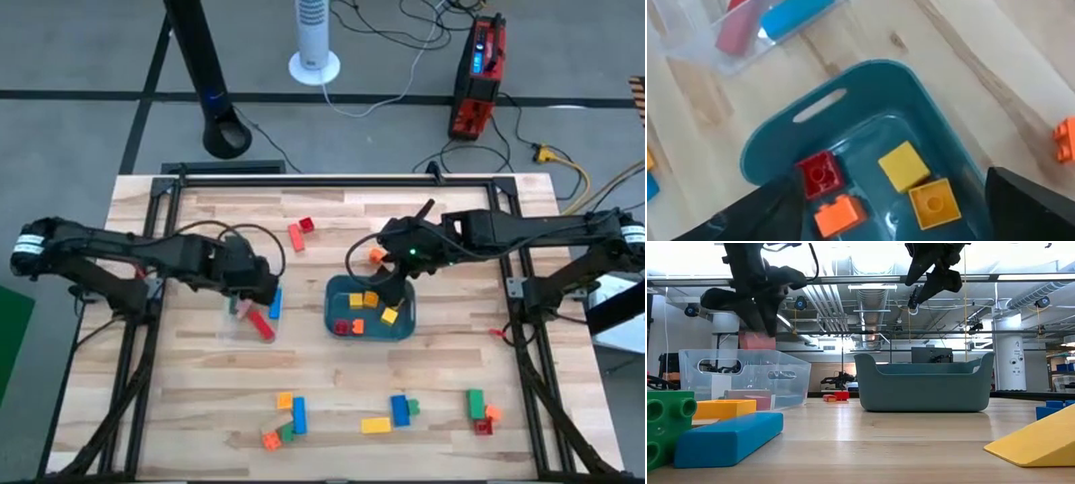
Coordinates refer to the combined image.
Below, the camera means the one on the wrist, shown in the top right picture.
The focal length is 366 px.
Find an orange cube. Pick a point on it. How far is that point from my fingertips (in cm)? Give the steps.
Where the fingertips would meet: at (904, 186), depth ≈ 10.9 cm
Orange cube: at (840, 217), depth ≈ 28.5 cm
Forward = object depth - fingertip depth = 28.5 - 10.9 = 17.6 cm
Right of the fingertips ≈ -3.3 cm
Down from the fingertips ≈ 5.5 cm
Total distance = √(forward² + right² + down²) = √(17.6² + (-3.3)² + 5.5²) = 18.7 cm
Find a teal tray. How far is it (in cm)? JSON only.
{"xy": [776, 154], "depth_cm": 29.2}
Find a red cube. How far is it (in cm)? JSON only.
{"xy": [817, 174], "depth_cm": 31.2}
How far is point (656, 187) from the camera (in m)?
0.37
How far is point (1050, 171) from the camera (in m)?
0.29
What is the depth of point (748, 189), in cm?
34.7
